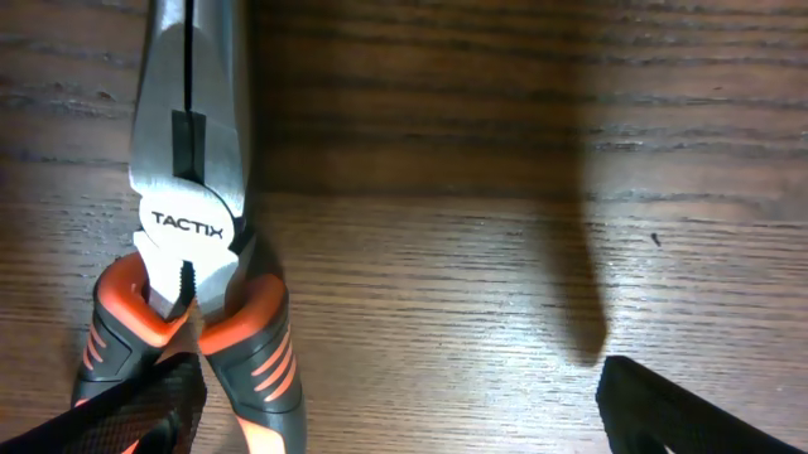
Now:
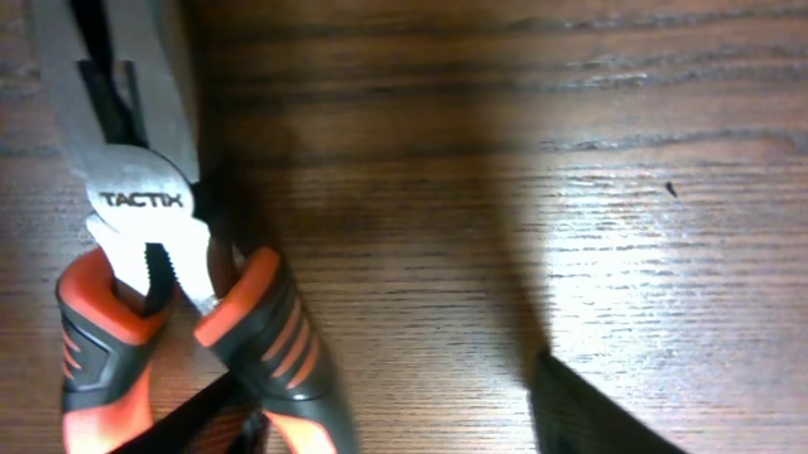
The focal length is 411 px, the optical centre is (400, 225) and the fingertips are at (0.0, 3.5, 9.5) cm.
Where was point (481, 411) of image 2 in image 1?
[471, 421]
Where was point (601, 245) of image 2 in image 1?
[591, 282]
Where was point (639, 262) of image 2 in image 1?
[623, 299]
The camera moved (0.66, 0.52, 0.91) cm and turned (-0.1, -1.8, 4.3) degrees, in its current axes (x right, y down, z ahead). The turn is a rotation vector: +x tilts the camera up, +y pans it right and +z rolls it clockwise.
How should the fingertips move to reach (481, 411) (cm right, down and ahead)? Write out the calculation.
Match in image 1: (471, 421)
Lens distortion: small
Without the rotation = (471, 421) rotated by (0.1, 1.8, -4.3) degrees = (499, 415)
Parallax in x = 499 - 481 = 18 px
Pixels from centre = 499 - 400 = 99 px
Depth = (focal length · move right - pixels from centre · move ahead) / parallax = (411 · 0.66 - 99 · 0.91) / 18 = (271.26 - 90.09) / 18 = 181.17 / 18 = 10.1 cm
Right of the camera = (x - centre x) · depth / focal length = (481 - 400) · 10.1 / 411 = 2.0 cm
Down from the camera = (y - centre y) · depth / focal length = (411 - 225) · 10.1 / 411 = 4.6 cm
From the fingertips = (right, down, depth) - fingertips = (2.0, 4.6, 10.1) - (0.0, 3.5, 9.5) = (2.0, 1.1, 0.6) cm
Would the fingertips close on that exact spot? maybe
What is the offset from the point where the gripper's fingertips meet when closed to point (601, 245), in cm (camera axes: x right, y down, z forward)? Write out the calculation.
Match in image 1: (591, 282)
Lens distortion: small
Without the rotation = (591, 282) rotated by (0.1, 1.8, -4.3) degrees = (611, 267)
Parallax in y = 267 - 245 = 22 px
Pixels from centre = 267 - 225 = 42 px
Depth = (focal length · move down - pixels from centre · move ahead) / parallax = (411 · 0.52 - 42 · 0.91) / 22 = (213.72 - 38.22) / 22 = 175.5 / 22 = 8.0 cm
Right of the camera = (x - centre x) · depth / focal length = (601 - 400) · 8.0 / 411 = 3.9 cm
Down from the camera = (y - centre y) · depth / focal length = (245 - 225) · 8.0 / 411 = 0.4 cm
From the fingertips = (right, down, depth) - fingertips = (3.9, 0.4, 8.0) - (0.0, 3.5, 9.5) = (3.9, -3.1, -1.5) cm
Would the fingertips close on that exact spot? no
